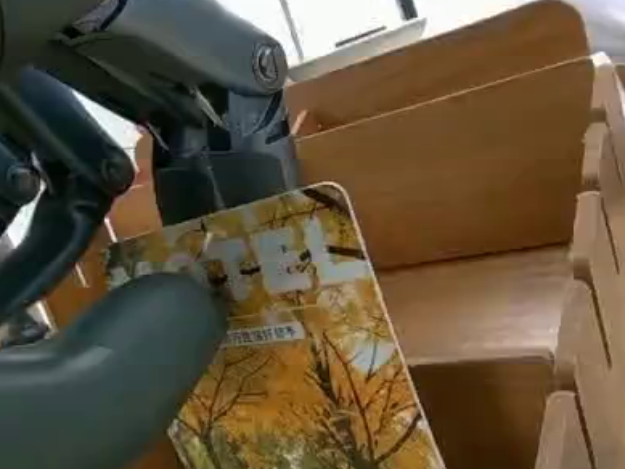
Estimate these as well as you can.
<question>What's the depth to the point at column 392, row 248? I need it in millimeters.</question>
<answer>242 mm from the camera.</answer>
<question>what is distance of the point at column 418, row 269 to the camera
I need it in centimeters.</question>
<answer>Estimated at 24.3 cm.</answer>
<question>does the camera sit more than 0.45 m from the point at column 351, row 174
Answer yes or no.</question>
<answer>no</answer>
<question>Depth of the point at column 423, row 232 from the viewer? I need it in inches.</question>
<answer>About 9.3 in from the camera.</answer>
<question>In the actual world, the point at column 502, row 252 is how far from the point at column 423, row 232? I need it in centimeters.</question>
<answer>I'd say 2.5 cm.</answer>
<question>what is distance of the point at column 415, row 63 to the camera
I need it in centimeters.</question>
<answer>Somewhere near 24.1 cm.</answer>
